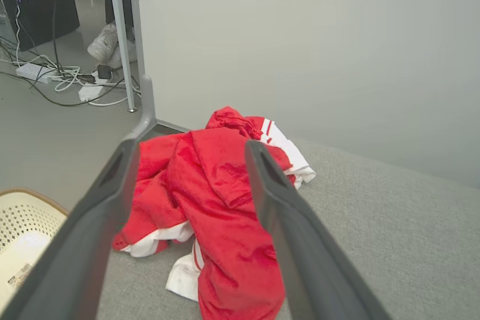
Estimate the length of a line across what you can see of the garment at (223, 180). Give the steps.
Actual size: about 21.3 cm
Endpoints: (191, 300), (241, 115)
Size in the image = sqrt((241 - 191)^2 + (300 - 115)^2) = 192 px
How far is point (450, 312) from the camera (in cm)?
24.7
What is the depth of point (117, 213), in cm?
7.9
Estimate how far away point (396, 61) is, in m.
0.580
